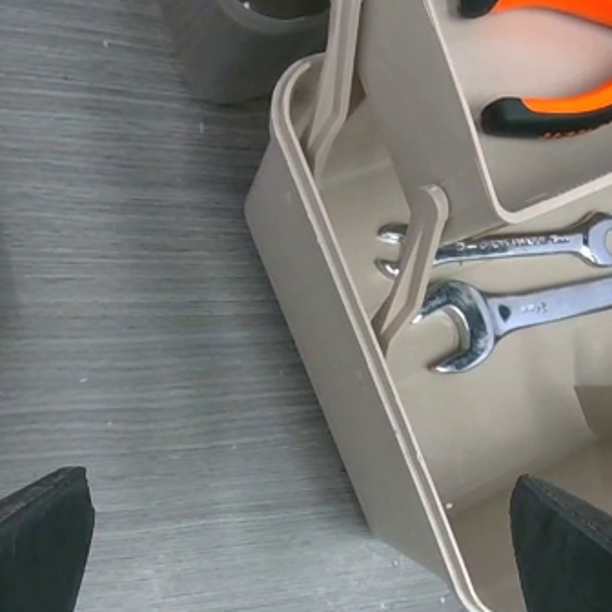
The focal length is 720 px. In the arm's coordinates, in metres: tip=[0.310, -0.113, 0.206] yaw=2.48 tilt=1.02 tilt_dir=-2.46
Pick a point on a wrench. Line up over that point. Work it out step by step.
Wrench: at (485, 319)
Going straight down, the gripper lands at: (158, 478)
Gap right in the picture ≈ 0.164 m
Gap up in the picture ≈ 0.085 m
Picture right, in the arm's axes = (cos(yaw), sin(yaw)) = (cos(2.48), sin(2.48)) = (-0.789, 0.614)
Picture up, in the arm's axes = (-sin(yaw), cos(yaw)) = (-0.614, -0.789)
Move = gap right × picture right + gap up × picture up = 0.164 × (-0.789, 0.614) + 0.085 × (-0.614, -0.789) = (-0.182, 0.034) m
Goal = tip + move = (0.310, -0.113) + (-0.182, 0.034) = (0.128, -0.079) m
Length of the move = √((-0.182)² + 0.034²) = 0.185 m
Lined up to begin with (within 0.02 m)? 0.185 ≥ 0.02, so no
